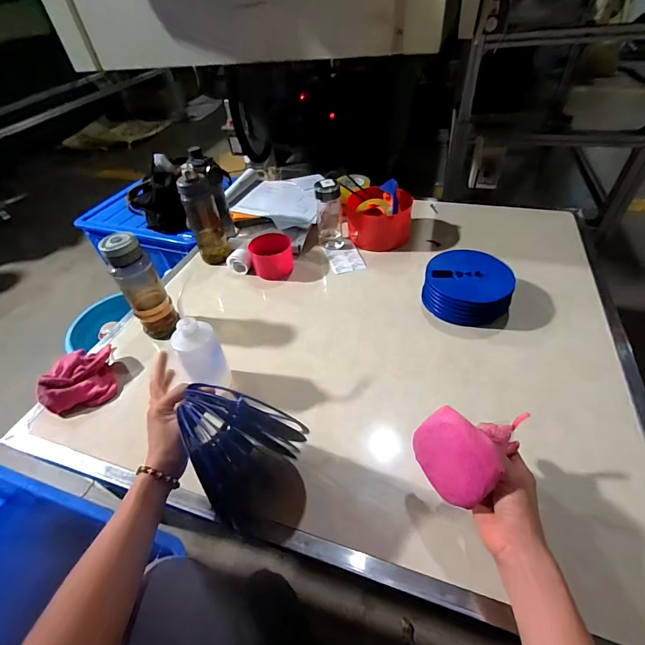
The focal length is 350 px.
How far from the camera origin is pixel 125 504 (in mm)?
413

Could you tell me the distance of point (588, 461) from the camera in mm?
508

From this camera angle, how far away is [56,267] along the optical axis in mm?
1829

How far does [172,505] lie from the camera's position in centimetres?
53.1

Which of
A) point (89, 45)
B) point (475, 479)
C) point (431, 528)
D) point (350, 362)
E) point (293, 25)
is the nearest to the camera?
point (475, 479)

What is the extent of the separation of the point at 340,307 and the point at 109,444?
527mm

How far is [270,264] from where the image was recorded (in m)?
0.88

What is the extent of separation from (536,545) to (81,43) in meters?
1.91

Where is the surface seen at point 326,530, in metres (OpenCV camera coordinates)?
(0.006, 0.292, 0.495)

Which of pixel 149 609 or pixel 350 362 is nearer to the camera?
pixel 149 609

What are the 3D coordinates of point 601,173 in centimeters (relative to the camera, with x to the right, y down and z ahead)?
(132.7, -70.8, 167.8)

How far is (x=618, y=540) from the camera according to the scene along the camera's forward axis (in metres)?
0.45

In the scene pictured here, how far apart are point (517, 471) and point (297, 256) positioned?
706mm

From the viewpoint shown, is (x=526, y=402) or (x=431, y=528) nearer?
(x=431, y=528)

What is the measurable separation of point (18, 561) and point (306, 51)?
5.774 feet

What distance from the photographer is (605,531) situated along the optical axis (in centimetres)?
45.5

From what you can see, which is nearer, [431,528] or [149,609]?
[149,609]

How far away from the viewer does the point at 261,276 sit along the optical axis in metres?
0.90

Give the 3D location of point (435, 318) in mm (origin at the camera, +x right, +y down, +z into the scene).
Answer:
(239, -8, 747)

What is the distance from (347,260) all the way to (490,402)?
48.7 cm

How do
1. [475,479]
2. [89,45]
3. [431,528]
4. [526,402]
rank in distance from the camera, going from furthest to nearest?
1. [89,45]
2. [526,402]
3. [431,528]
4. [475,479]

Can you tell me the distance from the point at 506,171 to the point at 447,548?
7.409 feet

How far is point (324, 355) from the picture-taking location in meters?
0.71
